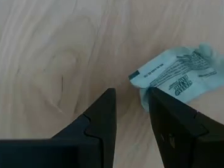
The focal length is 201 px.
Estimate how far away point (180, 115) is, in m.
0.071
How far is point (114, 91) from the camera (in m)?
0.101
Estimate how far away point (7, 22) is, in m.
0.103
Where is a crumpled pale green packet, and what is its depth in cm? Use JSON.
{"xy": [184, 72], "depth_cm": 11.1}
